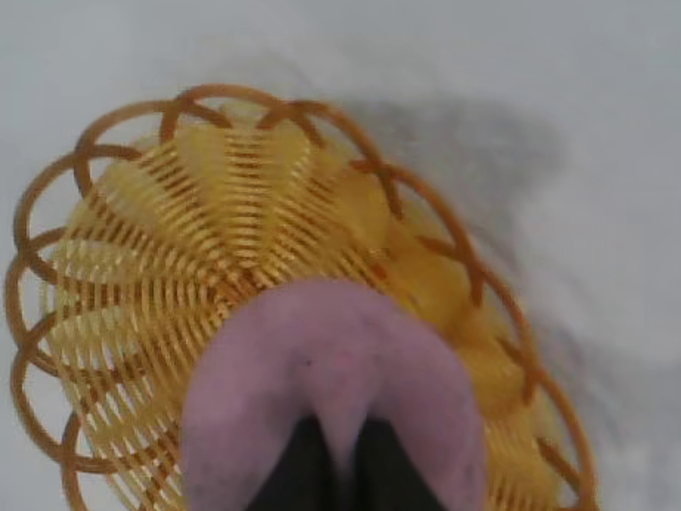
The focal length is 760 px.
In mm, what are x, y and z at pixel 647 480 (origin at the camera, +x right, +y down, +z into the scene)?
(83, 61, 203)

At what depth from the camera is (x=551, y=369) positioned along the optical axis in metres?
0.206

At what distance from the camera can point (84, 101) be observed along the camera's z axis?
243 millimetres

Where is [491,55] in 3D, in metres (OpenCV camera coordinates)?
(0.040, -0.054, 0.206)

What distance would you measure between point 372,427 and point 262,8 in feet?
0.484

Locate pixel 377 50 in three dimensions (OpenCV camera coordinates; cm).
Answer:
(1.0, -5.6, 21.1)

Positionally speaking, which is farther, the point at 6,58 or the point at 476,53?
the point at 6,58

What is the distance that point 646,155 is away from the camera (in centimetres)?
20.0

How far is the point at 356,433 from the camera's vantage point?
112 millimetres

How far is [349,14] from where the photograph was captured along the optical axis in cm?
21.2

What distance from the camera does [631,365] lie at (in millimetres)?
203

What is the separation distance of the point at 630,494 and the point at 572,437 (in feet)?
0.069

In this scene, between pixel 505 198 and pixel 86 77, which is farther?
pixel 86 77

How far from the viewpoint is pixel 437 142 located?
20.9cm

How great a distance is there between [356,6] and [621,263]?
0.329 ft

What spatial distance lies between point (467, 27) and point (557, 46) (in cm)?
2.4

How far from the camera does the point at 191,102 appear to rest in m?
0.229

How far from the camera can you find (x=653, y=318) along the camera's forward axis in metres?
0.201

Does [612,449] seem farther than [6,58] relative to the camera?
No

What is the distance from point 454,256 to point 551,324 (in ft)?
0.106

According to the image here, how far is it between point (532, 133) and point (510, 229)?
1.03 inches
